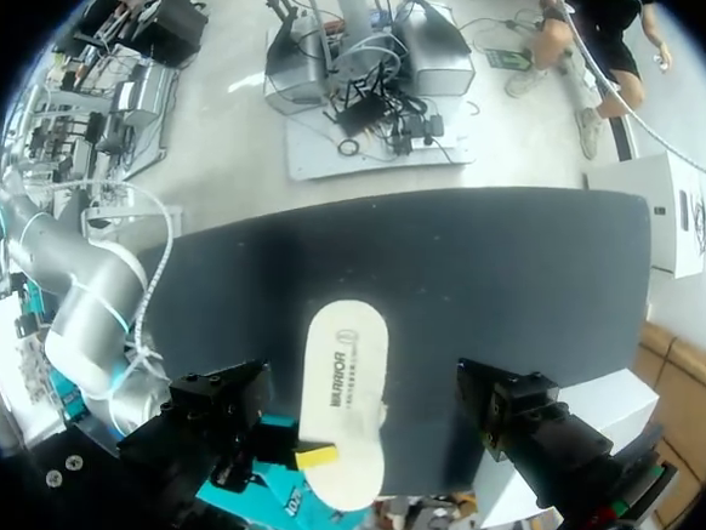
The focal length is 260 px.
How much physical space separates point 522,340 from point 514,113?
1.108 metres

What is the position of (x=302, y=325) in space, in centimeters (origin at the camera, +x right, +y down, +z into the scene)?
(-8.2, 9.7, 40.1)

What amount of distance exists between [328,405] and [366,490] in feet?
0.391

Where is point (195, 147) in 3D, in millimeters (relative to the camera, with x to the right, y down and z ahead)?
(-937, -707, 1200)

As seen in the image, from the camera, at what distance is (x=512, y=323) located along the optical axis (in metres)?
0.340

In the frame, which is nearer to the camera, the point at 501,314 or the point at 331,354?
the point at 331,354

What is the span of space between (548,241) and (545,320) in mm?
130

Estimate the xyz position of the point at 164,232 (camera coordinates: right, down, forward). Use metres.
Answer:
(-1.179, -0.216, 1.275)

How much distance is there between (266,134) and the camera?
1.110m

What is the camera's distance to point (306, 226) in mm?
376

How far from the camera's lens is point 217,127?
3.796ft

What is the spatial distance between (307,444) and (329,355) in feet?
0.314

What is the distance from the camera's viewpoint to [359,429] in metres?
0.192

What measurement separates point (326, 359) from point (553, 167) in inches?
51.11

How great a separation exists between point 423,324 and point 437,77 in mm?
869

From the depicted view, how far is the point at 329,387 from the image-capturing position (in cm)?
19.5

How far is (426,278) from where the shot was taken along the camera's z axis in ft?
1.165

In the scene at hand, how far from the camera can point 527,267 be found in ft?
1.062

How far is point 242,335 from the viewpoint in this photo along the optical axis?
428 mm

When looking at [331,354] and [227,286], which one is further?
[227,286]

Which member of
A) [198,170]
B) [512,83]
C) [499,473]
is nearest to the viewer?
[499,473]

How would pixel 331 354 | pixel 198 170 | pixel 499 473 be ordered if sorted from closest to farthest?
1. pixel 331 354
2. pixel 499 473
3. pixel 198 170

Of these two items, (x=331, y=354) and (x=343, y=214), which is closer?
(x=331, y=354)
